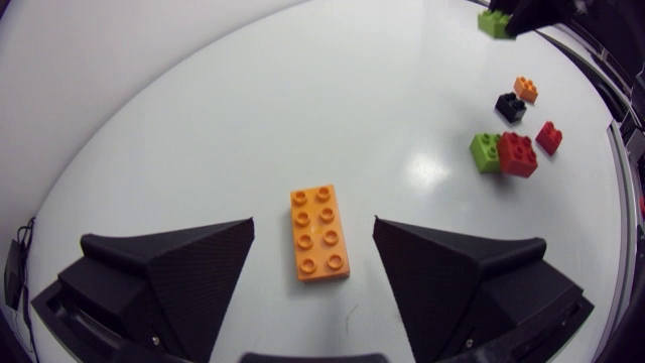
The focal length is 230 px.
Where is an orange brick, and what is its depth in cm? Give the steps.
Position in the image: (318, 240)
Opposite edges: (293, 238), (342, 230)
Size in pixels = sqrt((342 - 293)^2 + (238 - 230)^2) = 50 px
Physical size: about 3.1 cm
Distance from the camera = focal length * physical size / size in pixels = 230 * 3.1 / 50 = 14.3 cm
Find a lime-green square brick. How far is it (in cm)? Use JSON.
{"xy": [485, 140], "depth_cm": 15.8}
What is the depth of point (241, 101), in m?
0.28
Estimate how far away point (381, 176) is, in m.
0.18
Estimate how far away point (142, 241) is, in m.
0.05
